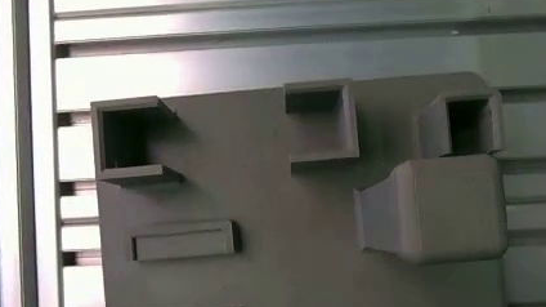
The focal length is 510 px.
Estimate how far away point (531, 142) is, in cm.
28.2
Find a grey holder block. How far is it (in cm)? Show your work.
Position in the image: (438, 209)
Opposite edges: (426, 160), (434, 262)
Apparent span = sqrt((434 - 426)^2 + (262 - 160)^2) = 102 px
Actual span: about 2.8 cm
Distance = focal length * actual span / apparent span = 510 * 2.8 / 102 = 14.0 cm
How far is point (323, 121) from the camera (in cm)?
27.8
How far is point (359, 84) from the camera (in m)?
0.280
